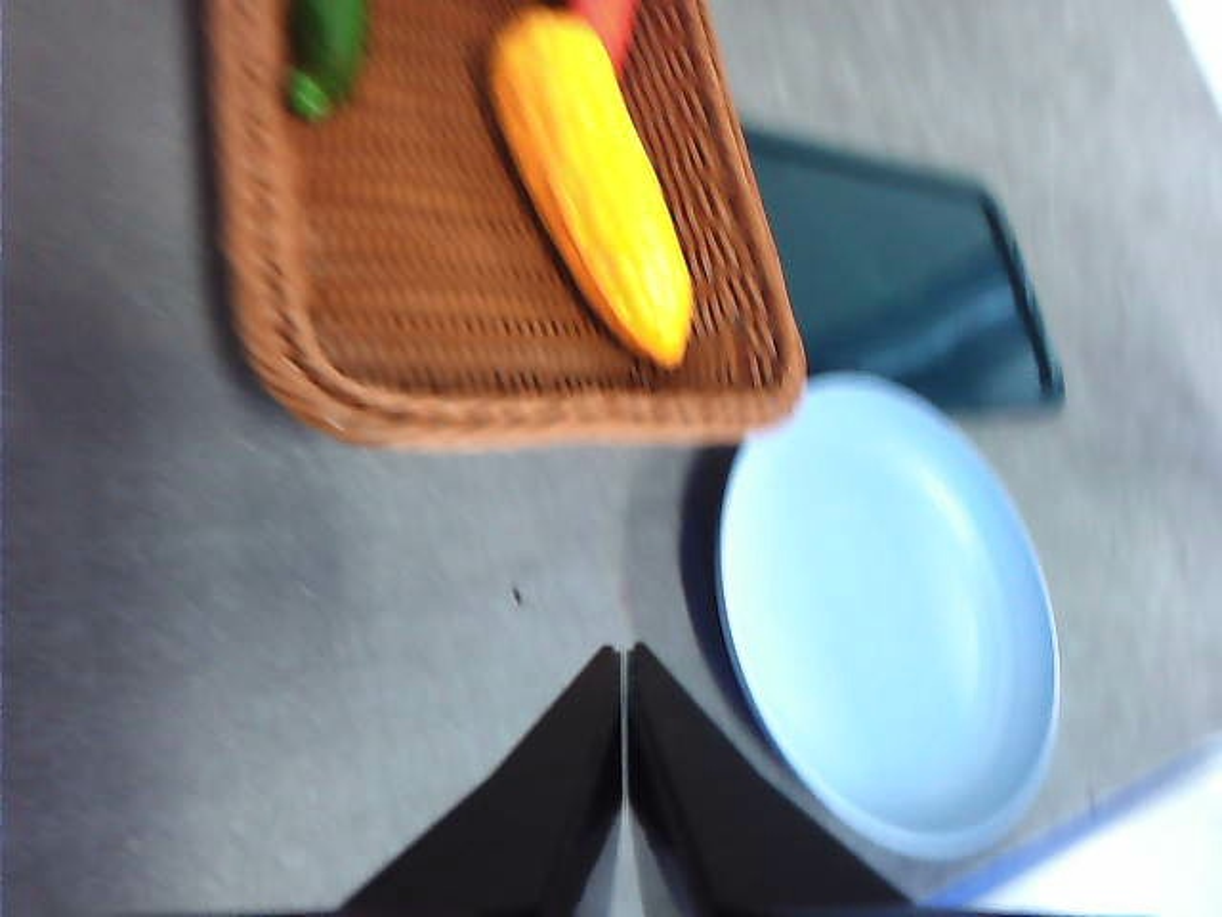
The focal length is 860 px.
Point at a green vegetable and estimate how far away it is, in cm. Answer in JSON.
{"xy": [327, 46], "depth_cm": 28.9}
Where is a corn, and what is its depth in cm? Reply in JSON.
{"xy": [594, 182], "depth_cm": 32.0}
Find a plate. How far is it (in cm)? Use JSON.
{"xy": [888, 612], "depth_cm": 39.9}
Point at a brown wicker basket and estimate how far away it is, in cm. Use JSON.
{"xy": [384, 365], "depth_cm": 29.5}
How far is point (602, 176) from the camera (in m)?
0.32
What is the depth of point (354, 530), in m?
0.28
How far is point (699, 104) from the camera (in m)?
0.36
